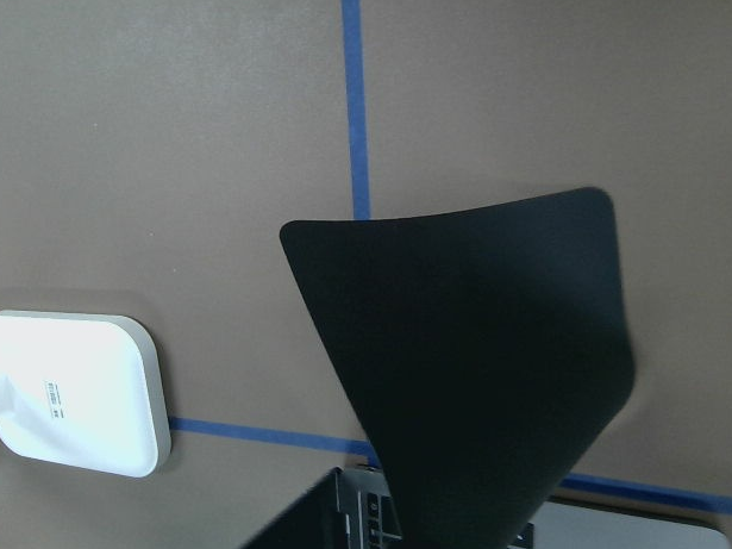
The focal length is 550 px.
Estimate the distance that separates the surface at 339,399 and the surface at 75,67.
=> It's about 270 mm.
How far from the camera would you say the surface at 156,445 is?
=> Somewhere near 382 mm.
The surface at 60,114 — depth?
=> Somewhere near 362 mm.
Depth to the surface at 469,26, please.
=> 263 mm from the camera.
